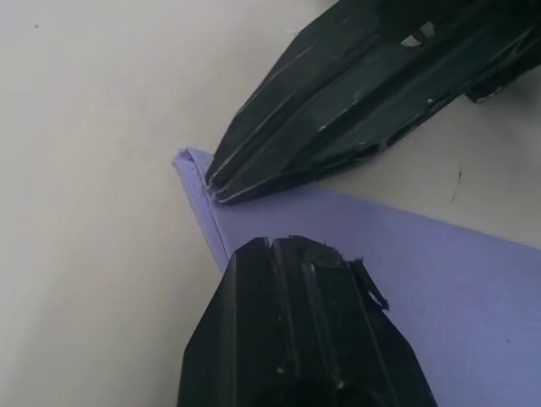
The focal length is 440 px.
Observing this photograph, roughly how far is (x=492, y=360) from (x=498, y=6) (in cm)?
7.3

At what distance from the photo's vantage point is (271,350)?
58 mm

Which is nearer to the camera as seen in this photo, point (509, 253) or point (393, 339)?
point (393, 339)

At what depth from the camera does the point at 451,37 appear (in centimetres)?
8.9

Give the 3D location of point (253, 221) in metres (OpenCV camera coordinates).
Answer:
(-0.004, 0.004, 0.100)

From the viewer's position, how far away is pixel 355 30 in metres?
0.094

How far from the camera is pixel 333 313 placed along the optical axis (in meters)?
0.064

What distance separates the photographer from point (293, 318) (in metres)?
0.063

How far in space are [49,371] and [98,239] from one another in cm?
2.9

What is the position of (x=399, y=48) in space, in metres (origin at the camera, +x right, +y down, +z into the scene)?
(0.026, -0.032, 0.092)

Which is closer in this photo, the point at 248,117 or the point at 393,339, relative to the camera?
the point at 393,339

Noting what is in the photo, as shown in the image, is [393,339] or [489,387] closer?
[393,339]

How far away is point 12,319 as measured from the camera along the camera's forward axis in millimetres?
86

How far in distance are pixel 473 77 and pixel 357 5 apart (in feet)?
0.094

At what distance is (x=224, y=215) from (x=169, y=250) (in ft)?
0.048

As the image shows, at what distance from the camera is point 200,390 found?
0.057 metres

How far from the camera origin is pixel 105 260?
0.311 ft

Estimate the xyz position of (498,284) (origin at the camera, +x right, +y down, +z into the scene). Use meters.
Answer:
(0.052, 0.018, 0.101)

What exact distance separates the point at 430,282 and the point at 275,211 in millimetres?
39

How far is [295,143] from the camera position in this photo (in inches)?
3.56
